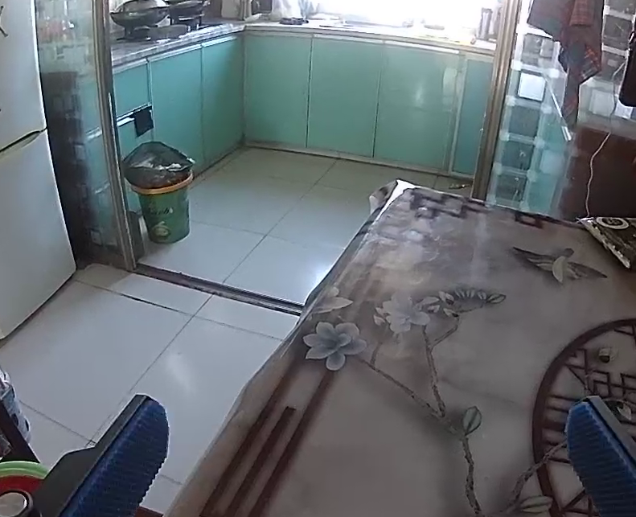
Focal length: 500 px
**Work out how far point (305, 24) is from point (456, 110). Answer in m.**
0.99 m

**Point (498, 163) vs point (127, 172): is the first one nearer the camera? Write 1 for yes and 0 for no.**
1

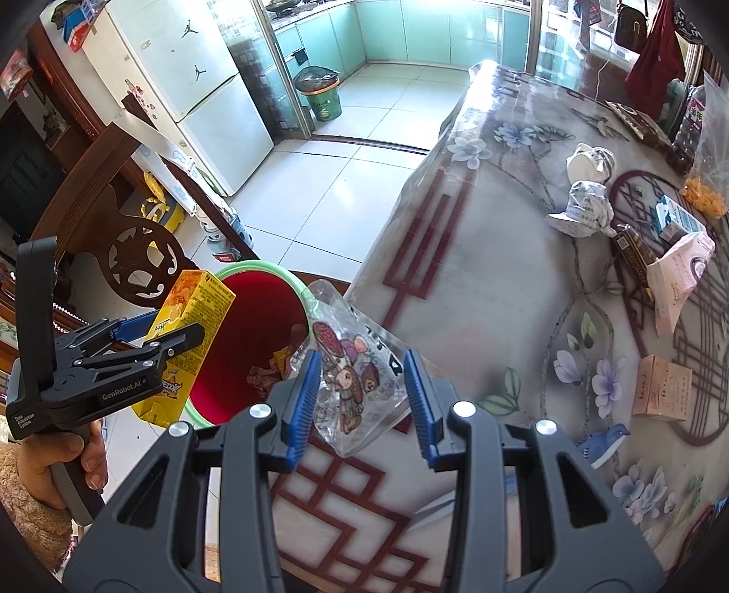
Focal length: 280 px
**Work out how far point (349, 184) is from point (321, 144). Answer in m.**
0.46 m

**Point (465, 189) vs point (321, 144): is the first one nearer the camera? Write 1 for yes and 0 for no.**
1

